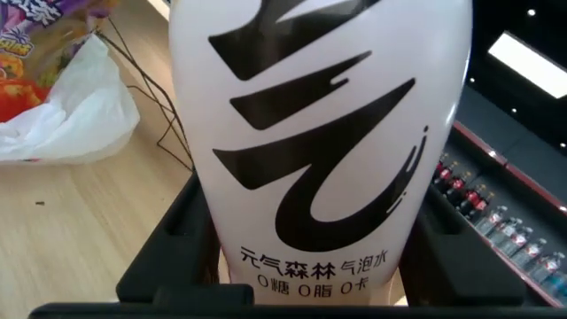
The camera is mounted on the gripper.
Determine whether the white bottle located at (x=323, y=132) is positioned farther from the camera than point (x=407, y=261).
Nope
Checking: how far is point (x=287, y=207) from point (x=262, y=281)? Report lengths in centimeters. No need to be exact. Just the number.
3
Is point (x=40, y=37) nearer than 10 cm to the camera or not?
Nope
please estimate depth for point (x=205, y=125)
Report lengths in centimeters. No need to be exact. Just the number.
6
